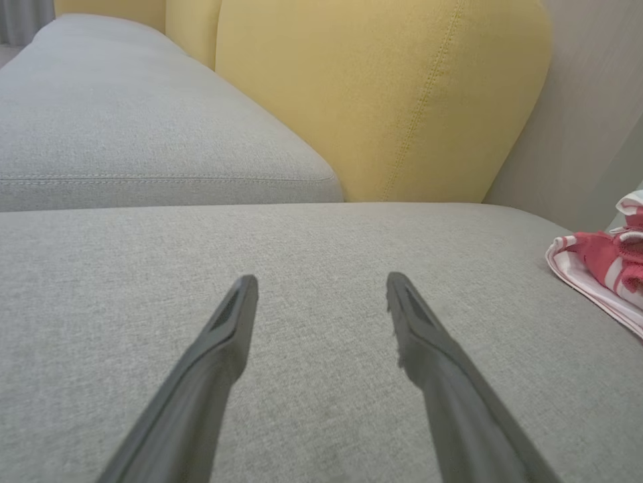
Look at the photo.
Find the depth of the yellow back cushion near <380, 94>. (Unit: cm) Reply in plain English. (Use "not visible" if it's out of view.) About 53.8 cm.
